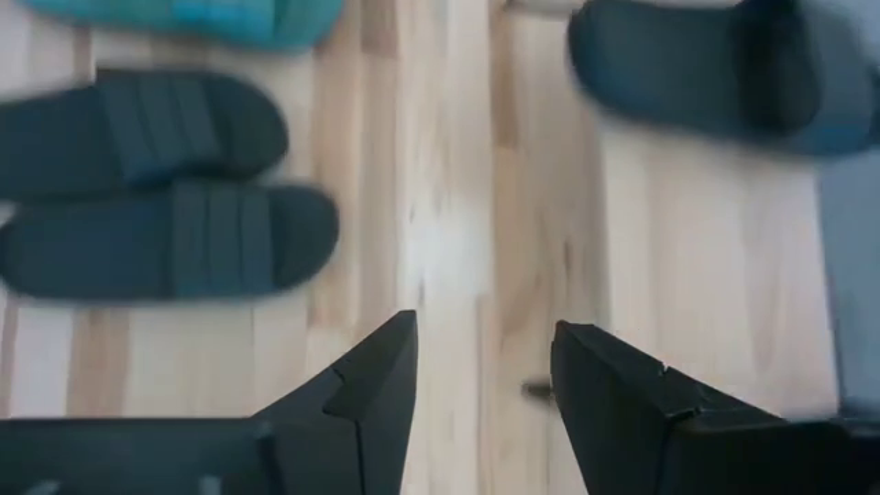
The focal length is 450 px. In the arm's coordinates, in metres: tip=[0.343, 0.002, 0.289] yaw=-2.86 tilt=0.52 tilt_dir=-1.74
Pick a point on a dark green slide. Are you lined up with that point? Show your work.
Dark green slide: at (200, 239)
Going straight down, the gripper lands at: (370, 305)
Offset right in the image ≈ -0.129 m
Offset up in the image ≈ 0.047 m
Image right, in the arm's axes = (cos(yaw), sin(yaw)) = (cos(-2.86), sin(-2.86)) = (-0.961, -0.278)
Image up, in the arm's axes = (-sin(yaw), cos(yaw)) = (0.278, -0.961)
Move = offset right × image right + offset up × image up = -0.129 × (-0.961, -0.278) + 0.047 × (0.278, -0.961) = (0.137, -0.009) m
New position = tip + move = (0.343, 0.002) + (0.137, -0.009) = (0.480, -0.007) m
Distance to move = √(0.137² + (-0.009)²) = 0.137 m
Lined up (within 0.02 m)? 0.137 ≥ 0.02, so no
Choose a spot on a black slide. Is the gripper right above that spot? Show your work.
Black slide: at (750, 73)
Going straight down, the gripper lands at: (370, 305)
Offset right in the image ≈ 0.246 m
Offset up in the image ≈ 0.166 m
Image right, in the arm's axes = (cos(yaw), sin(yaw)) = (cos(-2.86), sin(-2.86)) = (-0.961, -0.278)
Image up, in the arm's axes = (-sin(yaw), cos(yaw)) = (0.278, -0.961)
Move = offset right × image right + offset up × image up = 0.246 × (-0.961, -0.278) + 0.166 × (0.278, -0.961) = (-0.190, -0.228) m
New position = tip + move = (0.343, 0.002) + (-0.190, -0.228) = (0.153, -0.226) m
Distance to move = √((-0.190)² + (-0.228)²) = 0.297 m
Lined up (within 0.02 m)? 0.297 ≥ 0.02, so no
